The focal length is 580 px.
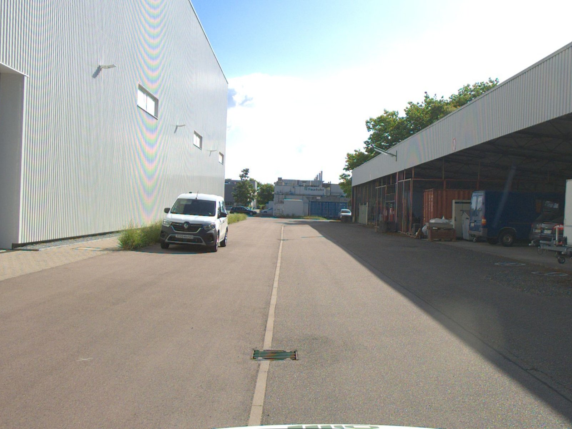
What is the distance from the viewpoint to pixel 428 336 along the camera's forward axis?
7.04 m

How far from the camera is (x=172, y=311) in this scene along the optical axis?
8.37 metres

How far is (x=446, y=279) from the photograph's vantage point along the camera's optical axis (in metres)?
12.5

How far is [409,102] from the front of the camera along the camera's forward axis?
75.0 metres

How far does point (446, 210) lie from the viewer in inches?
1252

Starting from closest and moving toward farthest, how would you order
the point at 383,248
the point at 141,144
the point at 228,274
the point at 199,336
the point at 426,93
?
the point at 199,336, the point at 228,274, the point at 383,248, the point at 141,144, the point at 426,93

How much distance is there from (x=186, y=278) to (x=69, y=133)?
9021 mm

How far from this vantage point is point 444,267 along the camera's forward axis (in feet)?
49.2

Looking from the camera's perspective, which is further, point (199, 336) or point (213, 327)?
point (213, 327)

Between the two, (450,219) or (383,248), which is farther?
(450,219)

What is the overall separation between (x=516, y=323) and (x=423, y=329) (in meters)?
1.40

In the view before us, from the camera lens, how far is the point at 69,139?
61.2ft

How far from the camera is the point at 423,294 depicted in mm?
10253

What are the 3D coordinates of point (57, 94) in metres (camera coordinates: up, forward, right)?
(3.41, 17.46, -6.85)

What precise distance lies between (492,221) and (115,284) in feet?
59.6

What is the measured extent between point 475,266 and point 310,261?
15.0 ft

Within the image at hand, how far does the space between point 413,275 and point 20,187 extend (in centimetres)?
1037

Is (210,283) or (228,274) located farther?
(228,274)

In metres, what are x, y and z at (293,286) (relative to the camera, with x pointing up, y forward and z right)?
(-1.39, 11.64, 0.16)

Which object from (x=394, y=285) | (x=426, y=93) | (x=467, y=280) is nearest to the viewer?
(x=394, y=285)

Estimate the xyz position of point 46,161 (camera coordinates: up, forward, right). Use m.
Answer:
(1.47, 16.90, -6.92)

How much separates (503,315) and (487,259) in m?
9.81

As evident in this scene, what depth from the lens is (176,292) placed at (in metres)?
10.1
